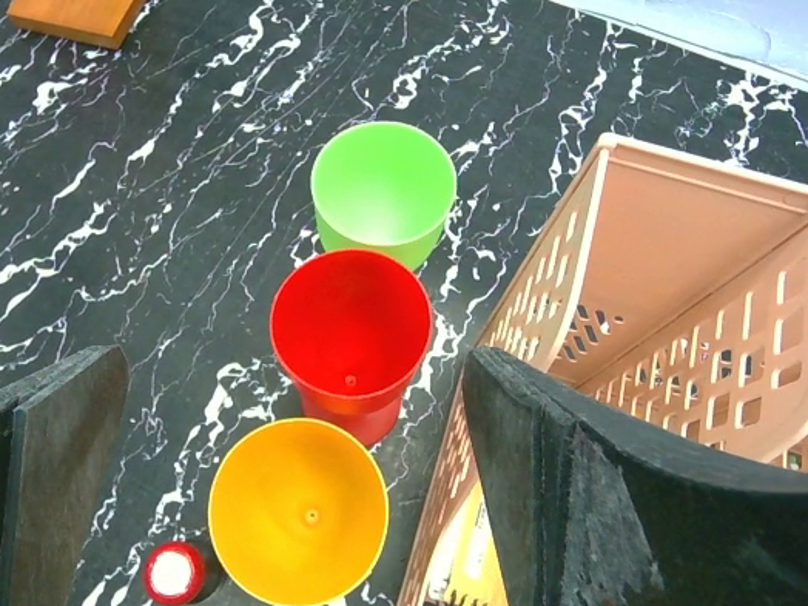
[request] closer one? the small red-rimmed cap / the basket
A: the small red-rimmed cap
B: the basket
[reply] B
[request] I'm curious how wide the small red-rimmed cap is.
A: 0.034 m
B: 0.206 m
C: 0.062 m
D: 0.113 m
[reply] A
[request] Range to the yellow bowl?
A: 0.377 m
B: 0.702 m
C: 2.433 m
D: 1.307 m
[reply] A
